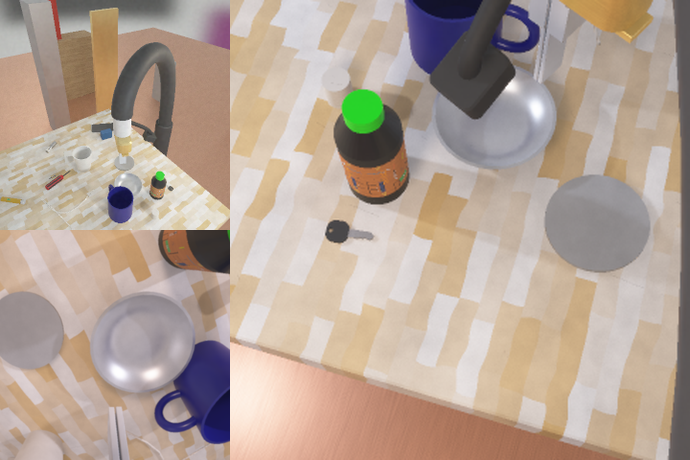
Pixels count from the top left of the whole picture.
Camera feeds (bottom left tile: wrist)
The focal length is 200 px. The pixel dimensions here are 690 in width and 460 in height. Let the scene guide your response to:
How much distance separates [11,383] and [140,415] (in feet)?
0.564

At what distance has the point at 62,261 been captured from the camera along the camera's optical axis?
7.08 inches

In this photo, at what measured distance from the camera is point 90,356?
0.721 feet

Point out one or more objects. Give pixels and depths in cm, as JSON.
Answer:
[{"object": "bowl", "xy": [142, 342], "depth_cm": 21.4}, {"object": "mug", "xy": [209, 386], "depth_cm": 16.8}, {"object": "coaster", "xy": [26, 330], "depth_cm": 19.8}, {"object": "bottle", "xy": [217, 237], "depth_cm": 9.8}]

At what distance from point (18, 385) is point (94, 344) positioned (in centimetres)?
11.7

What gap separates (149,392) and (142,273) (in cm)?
14.1

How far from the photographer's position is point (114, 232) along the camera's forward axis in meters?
0.174

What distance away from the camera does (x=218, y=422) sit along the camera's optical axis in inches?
8.12

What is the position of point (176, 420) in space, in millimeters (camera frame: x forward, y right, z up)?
(269, 90, -108)

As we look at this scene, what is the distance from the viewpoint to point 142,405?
252mm

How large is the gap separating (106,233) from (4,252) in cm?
10.4

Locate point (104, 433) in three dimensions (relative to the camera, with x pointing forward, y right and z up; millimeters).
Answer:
(267, -13, -125)

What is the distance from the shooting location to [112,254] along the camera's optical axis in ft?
0.597

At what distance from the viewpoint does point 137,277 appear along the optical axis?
0.193 m

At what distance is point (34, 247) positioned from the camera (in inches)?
6.73
